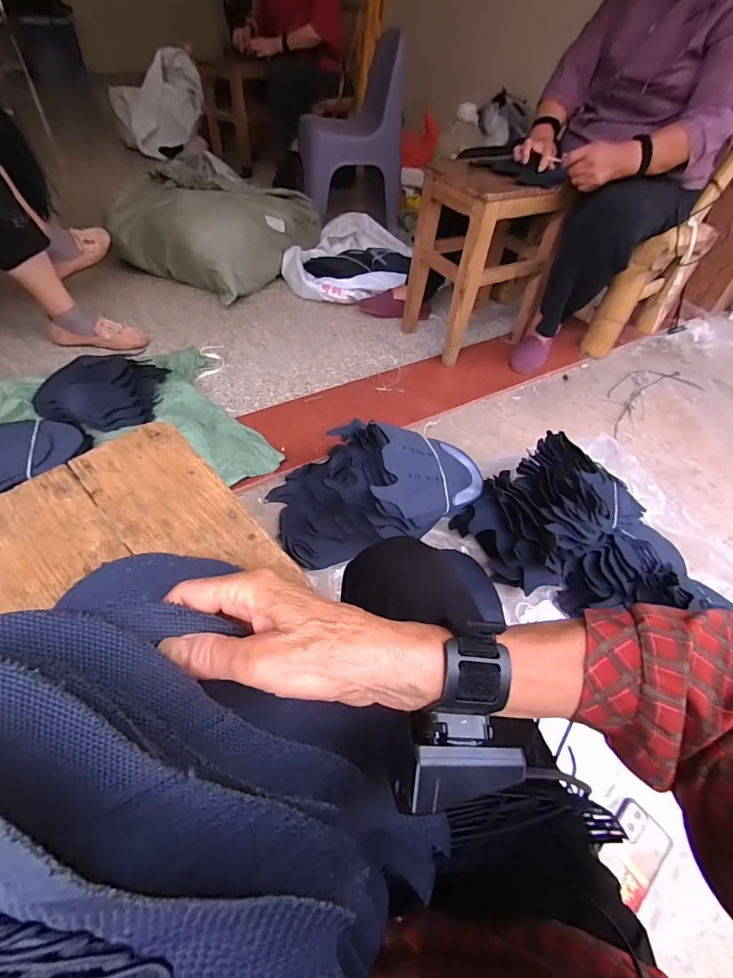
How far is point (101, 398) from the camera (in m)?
0.95
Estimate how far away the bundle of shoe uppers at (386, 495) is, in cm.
83.5
